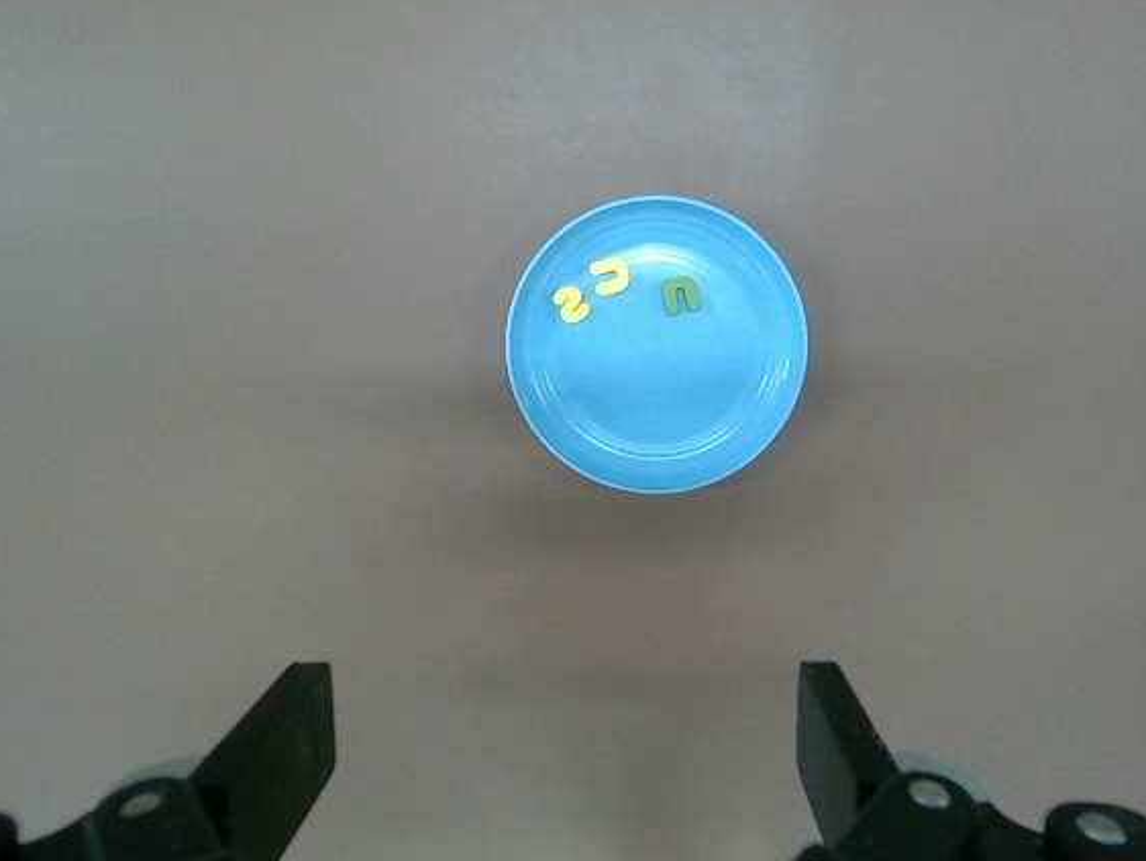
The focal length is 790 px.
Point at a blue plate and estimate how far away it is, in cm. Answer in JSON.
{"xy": [655, 319], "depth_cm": 53.1}
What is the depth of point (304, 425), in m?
0.56
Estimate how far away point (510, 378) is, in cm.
52.1
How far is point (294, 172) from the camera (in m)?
0.53
